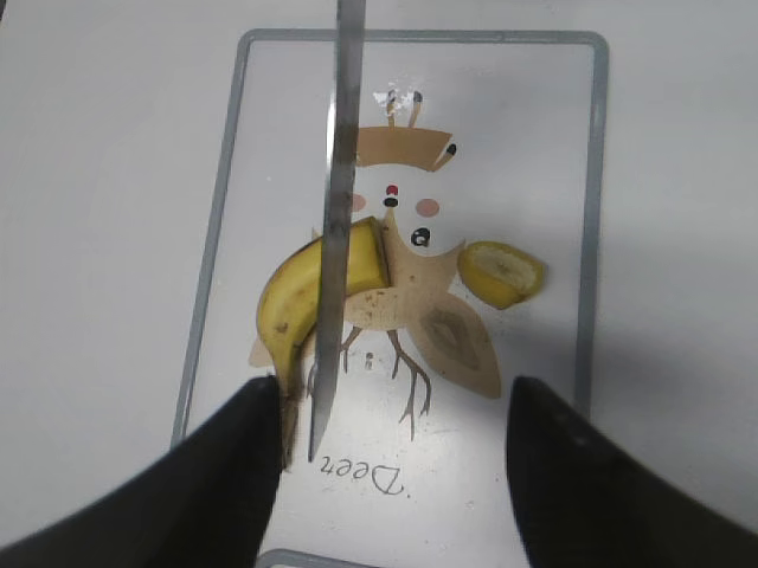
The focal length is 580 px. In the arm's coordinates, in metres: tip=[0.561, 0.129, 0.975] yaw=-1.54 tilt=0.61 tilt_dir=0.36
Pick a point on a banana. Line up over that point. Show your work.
Banana: pixel (503, 277)
Going straight down, the gripper lands at: (467, 407)
Gap right in the picture ≈ 0.022 m
Gap up in the picture ≈ 0.065 m
Picture right, in the arm's axes = (cos(yaw), sin(yaw)) = (cos(-1.54), sin(-1.54)) = (0.031, -1.000)
Picture up, in the arm's axes = (-sin(yaw), cos(yaw)) = (1.000, 0.031)
Move = gap right × picture right + gap up × picture up = 0.022 × (0.031, -1.000) + 0.065 × (1.000, 0.031) = (0.066, -0.020) m
Goal = tip + move = (0.561, 0.129) + (0.066, -0.020) = (0.627, 0.109) m
Length of the move = √(0.066² + (-0.020)²) = 0.069 m
Lined up to begin with (within 0.02 m)? 0.069 ≥ 0.02, so no
